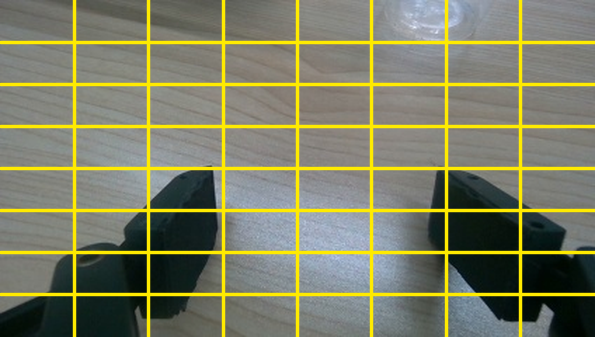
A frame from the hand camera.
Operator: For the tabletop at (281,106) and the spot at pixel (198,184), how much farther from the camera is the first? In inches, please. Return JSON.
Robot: {"answer_in": 2.1}
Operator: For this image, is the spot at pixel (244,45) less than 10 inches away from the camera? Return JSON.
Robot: {"answer": true}
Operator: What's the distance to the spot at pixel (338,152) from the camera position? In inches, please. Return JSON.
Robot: {"answer_in": 4.7}
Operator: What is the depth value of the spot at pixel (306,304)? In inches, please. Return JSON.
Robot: {"answer_in": 3.7}
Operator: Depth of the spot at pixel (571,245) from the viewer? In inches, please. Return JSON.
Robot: {"answer_in": 4.0}
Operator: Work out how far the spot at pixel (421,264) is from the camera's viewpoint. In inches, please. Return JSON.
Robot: {"answer_in": 3.9}
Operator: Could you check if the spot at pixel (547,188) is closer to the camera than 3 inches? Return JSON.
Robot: {"answer": false}
